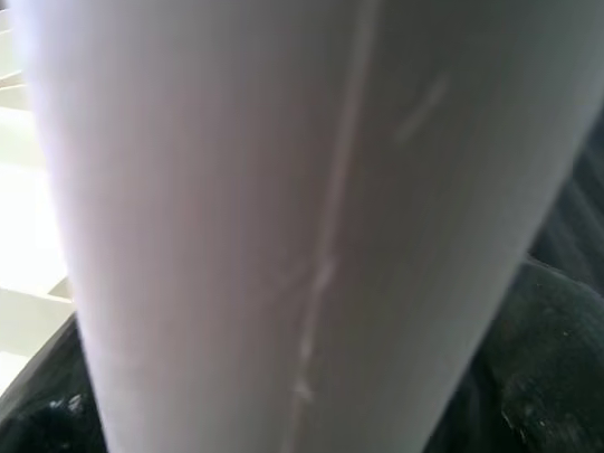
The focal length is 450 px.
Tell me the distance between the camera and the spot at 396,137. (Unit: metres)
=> 0.047 m.
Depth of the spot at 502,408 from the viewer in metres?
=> 0.062 m.
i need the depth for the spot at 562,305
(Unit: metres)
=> 0.064 m.
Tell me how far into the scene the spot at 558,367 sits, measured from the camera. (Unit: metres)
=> 0.061 m.
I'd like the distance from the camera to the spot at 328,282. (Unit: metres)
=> 0.054 m.
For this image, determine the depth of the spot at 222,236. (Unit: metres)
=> 0.052 m.
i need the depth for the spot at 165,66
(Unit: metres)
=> 0.045 m.
